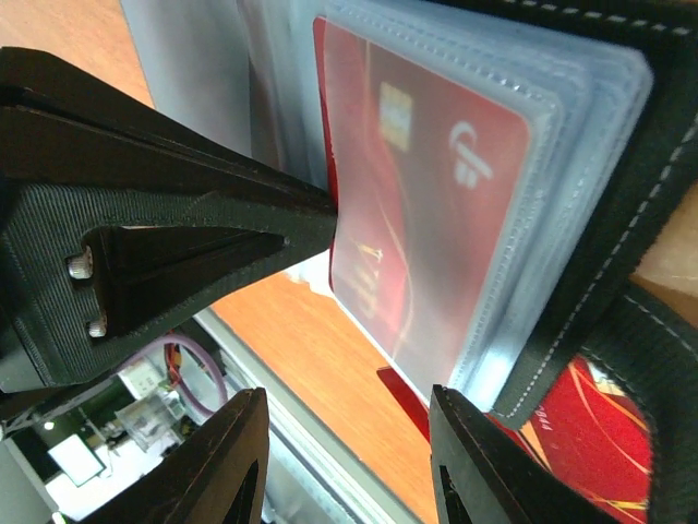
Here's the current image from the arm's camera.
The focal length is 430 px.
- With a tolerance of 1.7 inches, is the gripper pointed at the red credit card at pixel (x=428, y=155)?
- no
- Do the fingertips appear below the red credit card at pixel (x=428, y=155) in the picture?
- yes
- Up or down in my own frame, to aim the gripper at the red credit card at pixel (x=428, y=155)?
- up
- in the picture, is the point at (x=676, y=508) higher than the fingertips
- no
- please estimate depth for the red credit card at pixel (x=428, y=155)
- 3.0 inches
